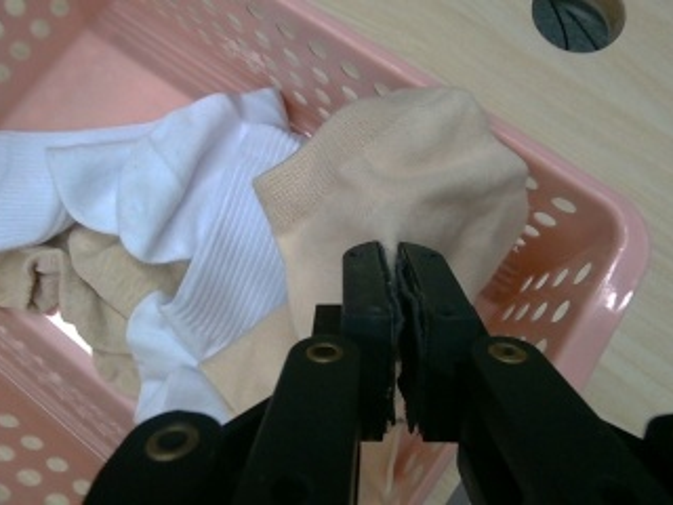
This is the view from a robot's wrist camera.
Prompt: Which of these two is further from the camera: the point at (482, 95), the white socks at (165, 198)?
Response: point at (482, 95)

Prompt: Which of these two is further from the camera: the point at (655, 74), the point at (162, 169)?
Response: point at (655, 74)

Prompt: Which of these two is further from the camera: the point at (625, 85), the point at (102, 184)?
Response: point at (625, 85)

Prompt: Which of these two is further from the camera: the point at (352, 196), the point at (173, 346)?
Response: point at (173, 346)

